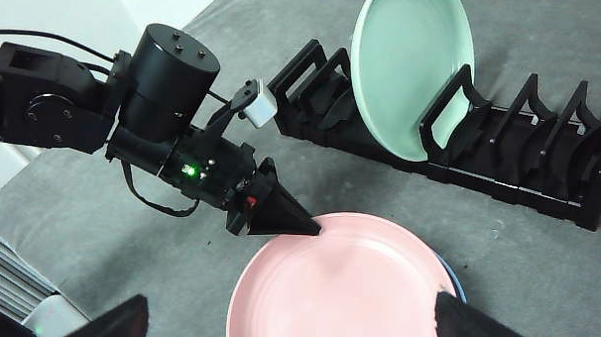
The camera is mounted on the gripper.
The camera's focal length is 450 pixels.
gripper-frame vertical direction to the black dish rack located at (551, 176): down
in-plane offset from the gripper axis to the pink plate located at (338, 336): 4.4 cm right; 19.9 cm down
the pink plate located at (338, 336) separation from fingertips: 31.6 cm
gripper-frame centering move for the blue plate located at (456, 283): 14.7 cm right; 14.2 cm down
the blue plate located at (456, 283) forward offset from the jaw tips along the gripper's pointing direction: 24.2 cm
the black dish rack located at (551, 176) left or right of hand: right
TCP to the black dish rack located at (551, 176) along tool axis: 31.3 cm
